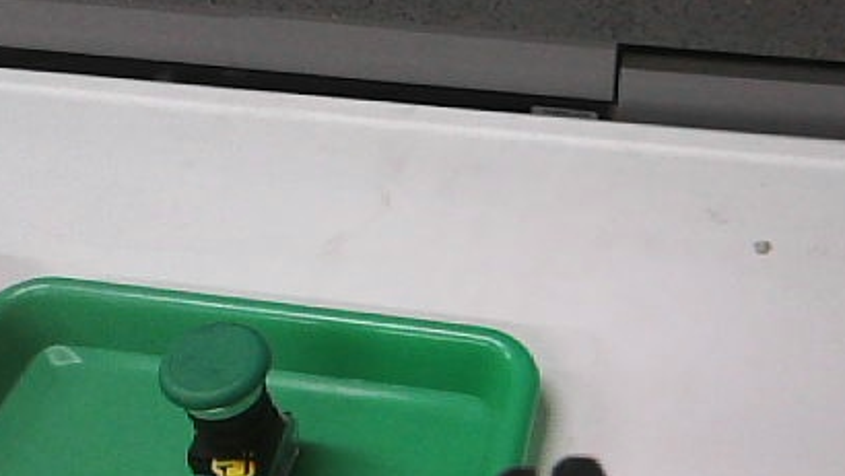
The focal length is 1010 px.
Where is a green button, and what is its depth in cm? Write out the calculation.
Pixel: (213, 369)
Endpoints: (182, 405), (255, 332)
Apparent size = √((255 − 182)² + (405 − 332)²) = 103 px
True size ≈ 3.6 cm
Depth = focal length × true size ÷ apparent size = 1010 × 3.6 ÷ 103 = 35.3 cm
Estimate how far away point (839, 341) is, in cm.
47.4
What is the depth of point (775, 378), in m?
0.46
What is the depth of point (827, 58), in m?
0.53
